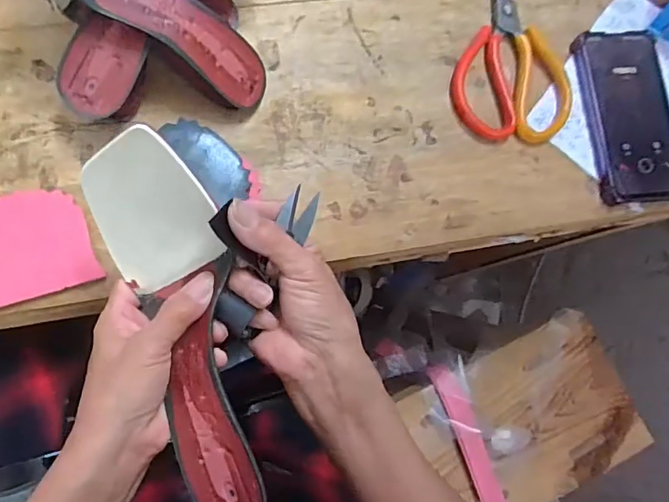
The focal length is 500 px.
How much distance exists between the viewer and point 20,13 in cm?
39.3

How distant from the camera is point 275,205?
1.064ft

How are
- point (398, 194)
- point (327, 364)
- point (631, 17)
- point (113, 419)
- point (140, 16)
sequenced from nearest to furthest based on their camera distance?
point (113, 419), point (327, 364), point (140, 16), point (398, 194), point (631, 17)

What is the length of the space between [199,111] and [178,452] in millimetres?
280

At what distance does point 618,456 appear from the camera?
70.6 centimetres

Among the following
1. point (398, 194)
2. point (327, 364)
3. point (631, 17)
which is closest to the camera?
point (327, 364)

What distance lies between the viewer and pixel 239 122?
430 mm

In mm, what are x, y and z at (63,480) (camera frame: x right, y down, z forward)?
(-151, 128, 245)

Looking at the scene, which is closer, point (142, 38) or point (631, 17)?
point (142, 38)

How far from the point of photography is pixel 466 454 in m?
0.627

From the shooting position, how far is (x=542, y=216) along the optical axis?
0.497m

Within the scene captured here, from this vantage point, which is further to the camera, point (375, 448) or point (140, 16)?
point (140, 16)

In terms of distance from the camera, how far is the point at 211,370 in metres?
0.285

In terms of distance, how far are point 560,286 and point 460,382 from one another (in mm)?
562

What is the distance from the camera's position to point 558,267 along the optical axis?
1.129 meters

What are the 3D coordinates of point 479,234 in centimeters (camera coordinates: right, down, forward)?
(12.0, -1.2, 47.4)

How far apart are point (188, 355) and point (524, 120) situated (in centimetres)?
37.6

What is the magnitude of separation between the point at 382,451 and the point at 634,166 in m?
0.372

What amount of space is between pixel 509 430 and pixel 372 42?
467 millimetres

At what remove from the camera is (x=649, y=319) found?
3.156ft

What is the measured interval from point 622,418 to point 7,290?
73.4 centimetres

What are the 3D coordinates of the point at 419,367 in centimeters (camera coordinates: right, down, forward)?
(10.1, 14.9, 65.5)

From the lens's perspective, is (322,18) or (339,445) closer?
(339,445)
